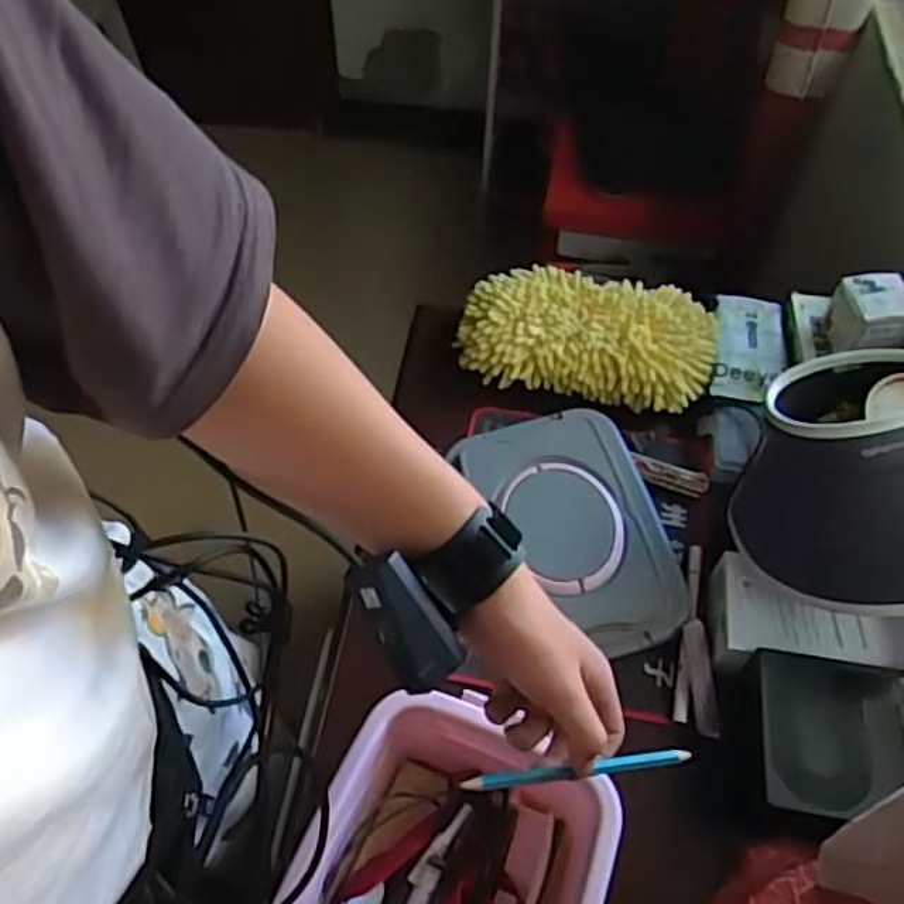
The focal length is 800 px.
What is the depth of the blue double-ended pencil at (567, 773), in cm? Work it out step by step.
Opposite edges: (460, 787), (691, 754)
Actual size across the view ≈ 12.6 cm
Apparent size = √((691 − 460)² + (787 − 754)²) = 233 px
Depth = focal length × actual size ÷ apparent size = 800 × 12.6 ÷ 233 = 43.3 cm
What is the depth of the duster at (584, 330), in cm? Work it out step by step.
Opposite edges: (460, 318), (716, 359)
Actual size across the view ≈ 27.3 cm
Apparent size = √((716 − 460)² + (359 − 318)²) = 259 px
Depth = focal length × actual size ÷ apparent size = 800 × 27.3 ÷ 259 = 84.3 cm
